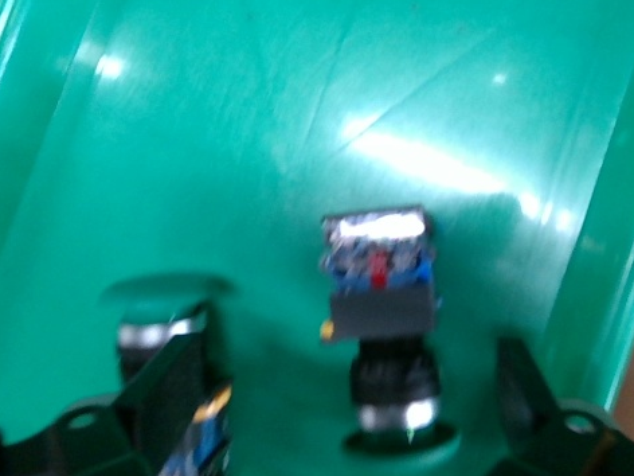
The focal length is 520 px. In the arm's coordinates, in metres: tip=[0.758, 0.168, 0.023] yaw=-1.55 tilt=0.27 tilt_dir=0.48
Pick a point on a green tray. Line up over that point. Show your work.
Green tray: at (251, 38)
Going straight down, the gripper lands at: (354, 349)
Offset right in the image ≈ -0.045 m
Offset up in the image ≈ 0.114 m
Image right, in the arm's axes = (cos(yaw), sin(yaw)) = (cos(-1.55), sin(-1.55)) = (0.021, -1.000)
Image up, in the arm's axes = (-sin(yaw), cos(yaw)) = (1.000, 0.021)
Move = offset right * image right + offset up * image up = -0.045 * (0.021, -1.000) + 0.114 * (1.000, 0.021) = (0.113, 0.047) m
New position = tip + move = (0.758, 0.168) + (0.113, 0.047) = (0.871, 0.215) m
Distance to move = sqrt(0.113^2 + 0.047^2) = 0.122 m
Lined up already (within 0.02 m)? 0.122 >= 0.02, so no
